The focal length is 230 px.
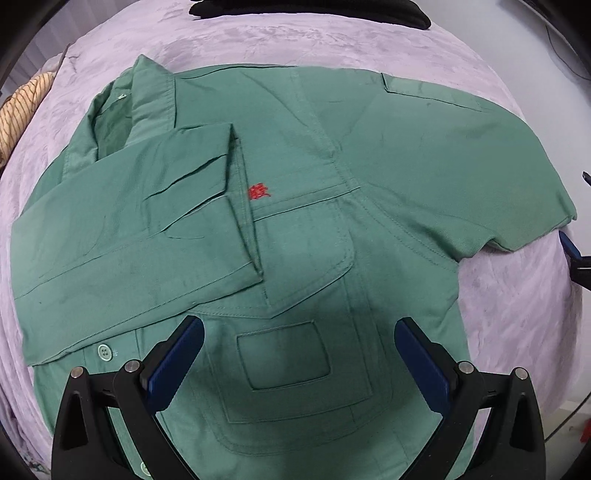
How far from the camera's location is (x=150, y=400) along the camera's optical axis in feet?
0.179

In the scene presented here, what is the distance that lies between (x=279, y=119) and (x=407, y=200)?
12.8 centimetres

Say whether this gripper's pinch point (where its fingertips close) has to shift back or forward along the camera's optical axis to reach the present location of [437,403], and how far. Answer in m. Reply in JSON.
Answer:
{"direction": "back", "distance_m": 0.072}

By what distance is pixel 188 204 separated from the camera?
15.8 centimetres

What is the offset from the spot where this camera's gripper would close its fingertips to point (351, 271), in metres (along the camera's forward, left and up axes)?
(0.019, -0.037, 0.022)

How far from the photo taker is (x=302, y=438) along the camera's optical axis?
113 millimetres

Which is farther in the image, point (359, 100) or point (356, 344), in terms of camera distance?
point (359, 100)

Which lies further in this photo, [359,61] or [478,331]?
[359,61]

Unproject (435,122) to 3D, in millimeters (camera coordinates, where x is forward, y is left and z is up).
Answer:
(176, -145, 134)

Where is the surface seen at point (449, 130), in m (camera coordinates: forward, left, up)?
(0.174, -0.161, 0.128)

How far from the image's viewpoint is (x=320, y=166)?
6.58 inches

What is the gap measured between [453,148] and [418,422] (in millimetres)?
244

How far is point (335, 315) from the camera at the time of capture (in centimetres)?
14.2

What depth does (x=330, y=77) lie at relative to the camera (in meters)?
0.186

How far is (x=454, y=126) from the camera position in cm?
17.3

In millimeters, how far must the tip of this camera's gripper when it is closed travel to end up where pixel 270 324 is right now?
23

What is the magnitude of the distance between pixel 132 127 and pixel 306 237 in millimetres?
225

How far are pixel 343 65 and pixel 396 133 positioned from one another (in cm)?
11.0

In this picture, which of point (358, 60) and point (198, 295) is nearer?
point (198, 295)

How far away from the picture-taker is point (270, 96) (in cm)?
18.0

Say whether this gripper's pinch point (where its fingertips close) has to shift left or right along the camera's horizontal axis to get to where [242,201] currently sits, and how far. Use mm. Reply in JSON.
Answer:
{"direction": "left", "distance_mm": 39}

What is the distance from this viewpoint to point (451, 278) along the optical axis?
0.492 feet

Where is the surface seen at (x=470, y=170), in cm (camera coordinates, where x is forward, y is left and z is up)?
(16.4, -16.9, 7.9)

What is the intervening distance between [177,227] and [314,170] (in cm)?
11.4
